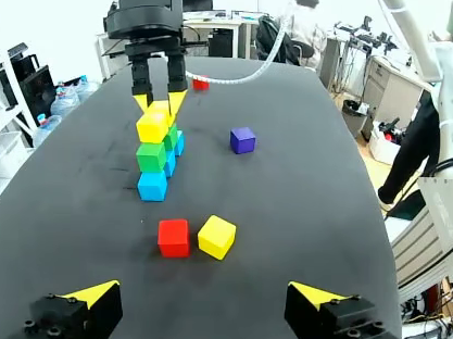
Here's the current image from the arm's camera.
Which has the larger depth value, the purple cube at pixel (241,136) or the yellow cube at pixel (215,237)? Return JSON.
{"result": "purple cube"}

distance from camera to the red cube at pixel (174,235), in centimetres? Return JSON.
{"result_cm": 24.0}

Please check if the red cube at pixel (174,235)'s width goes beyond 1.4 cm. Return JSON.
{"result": true}

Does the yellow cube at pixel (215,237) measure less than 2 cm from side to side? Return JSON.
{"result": false}

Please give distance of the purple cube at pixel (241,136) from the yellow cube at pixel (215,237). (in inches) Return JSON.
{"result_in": 7.2}

